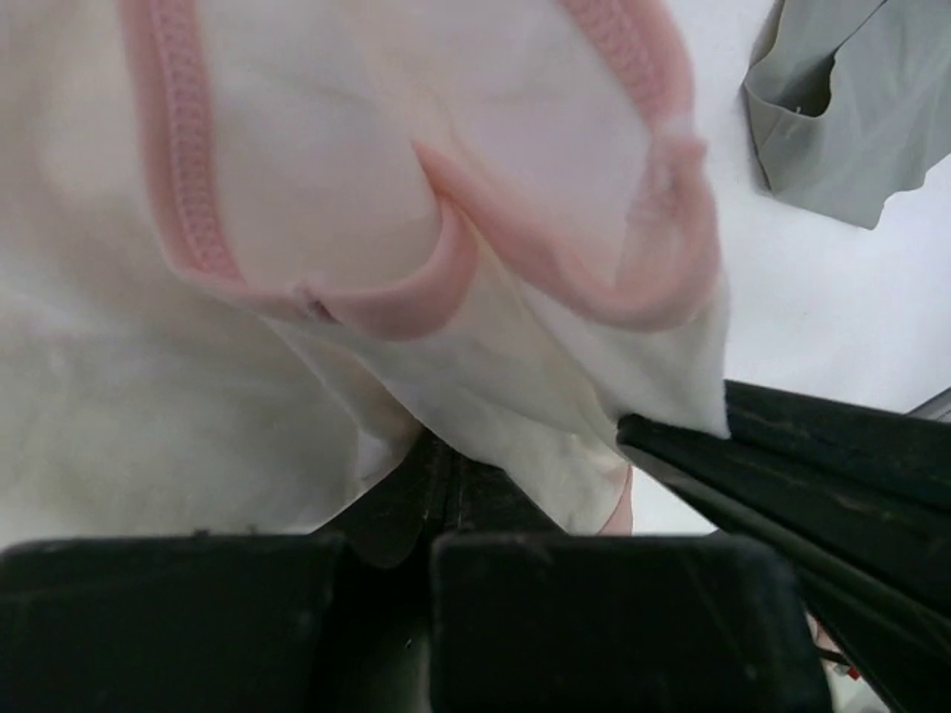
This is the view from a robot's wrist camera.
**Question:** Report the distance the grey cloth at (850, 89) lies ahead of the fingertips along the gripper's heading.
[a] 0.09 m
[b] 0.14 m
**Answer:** [a] 0.09 m

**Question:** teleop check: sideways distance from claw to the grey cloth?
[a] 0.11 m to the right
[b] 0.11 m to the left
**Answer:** [a] 0.11 m to the right

